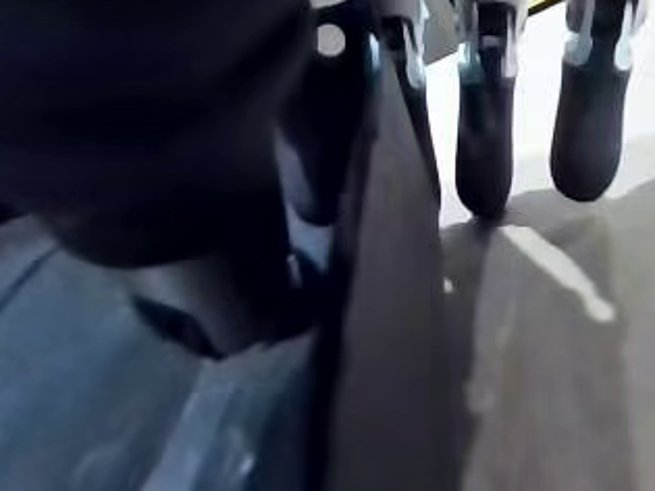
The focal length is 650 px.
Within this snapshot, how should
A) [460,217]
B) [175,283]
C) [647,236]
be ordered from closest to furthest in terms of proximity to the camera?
[175,283], [647,236], [460,217]

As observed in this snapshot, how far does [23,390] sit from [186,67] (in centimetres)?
12.8

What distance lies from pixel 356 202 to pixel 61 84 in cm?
3.6

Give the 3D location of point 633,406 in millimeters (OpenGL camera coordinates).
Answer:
(38, -20, -80)

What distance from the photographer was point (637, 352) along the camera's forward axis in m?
0.09

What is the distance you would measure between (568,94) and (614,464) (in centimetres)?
7.5

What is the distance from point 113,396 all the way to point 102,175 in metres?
0.09

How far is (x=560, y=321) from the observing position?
3.88 inches

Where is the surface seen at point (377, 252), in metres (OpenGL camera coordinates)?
(0.006, -0.001, -0.083)

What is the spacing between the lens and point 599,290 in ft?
0.33

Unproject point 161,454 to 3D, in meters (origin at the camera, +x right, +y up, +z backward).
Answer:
(-0.028, -0.036, -0.122)

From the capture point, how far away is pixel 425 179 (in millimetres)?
108

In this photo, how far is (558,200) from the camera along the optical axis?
131 millimetres

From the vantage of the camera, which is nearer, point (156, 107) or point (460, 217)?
point (156, 107)

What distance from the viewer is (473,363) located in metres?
0.10

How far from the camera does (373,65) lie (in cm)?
9.6

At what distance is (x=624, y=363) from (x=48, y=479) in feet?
0.36

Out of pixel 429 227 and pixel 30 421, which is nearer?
pixel 429 227

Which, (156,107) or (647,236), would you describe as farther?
(647,236)

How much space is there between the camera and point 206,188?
0.07 metres

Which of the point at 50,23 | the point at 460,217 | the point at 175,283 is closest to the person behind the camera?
the point at 50,23

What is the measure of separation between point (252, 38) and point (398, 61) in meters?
0.06

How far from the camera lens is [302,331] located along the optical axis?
0.09 meters
